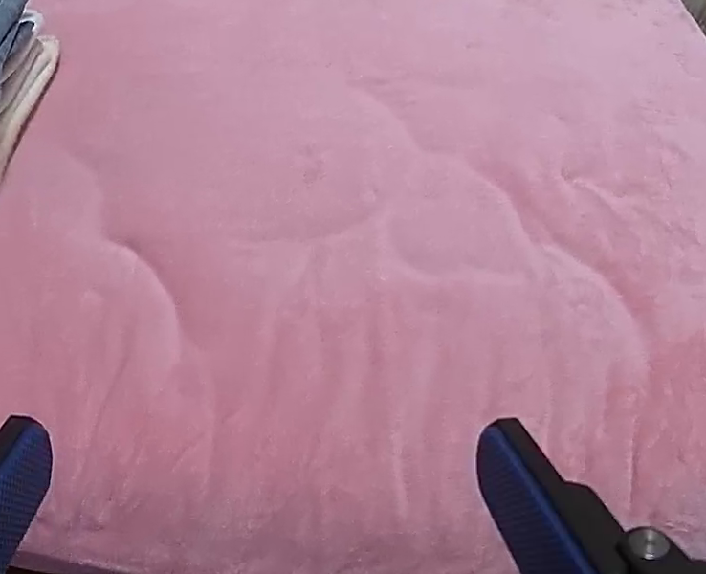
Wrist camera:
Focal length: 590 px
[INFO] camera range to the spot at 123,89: 79.1 cm
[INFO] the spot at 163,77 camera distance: 81.1 cm
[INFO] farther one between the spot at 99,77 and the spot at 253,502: The spot at 99,77
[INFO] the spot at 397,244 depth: 67.6 cm
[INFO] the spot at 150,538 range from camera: 48.7 cm
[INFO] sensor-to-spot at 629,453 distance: 55.2 cm
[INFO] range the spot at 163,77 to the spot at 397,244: 44.4 cm
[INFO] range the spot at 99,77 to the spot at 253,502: 66.7 cm
